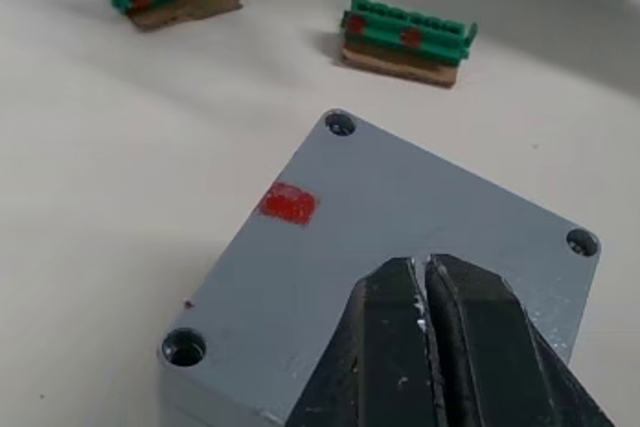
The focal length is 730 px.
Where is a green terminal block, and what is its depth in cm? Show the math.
Pixel: (434, 39)
Edges: (342, 17), (470, 46)
Size in pixels = √((470 - 342)² + (46 - 17)²) = 131 px
Real size ≈ 4.6 cm
Depth = focal length · real size / size in pixels = 730 · 4.6 / 131 = 25.6 cm
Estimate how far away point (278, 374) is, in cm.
12.7
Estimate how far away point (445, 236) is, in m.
0.160
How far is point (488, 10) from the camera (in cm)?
31.0
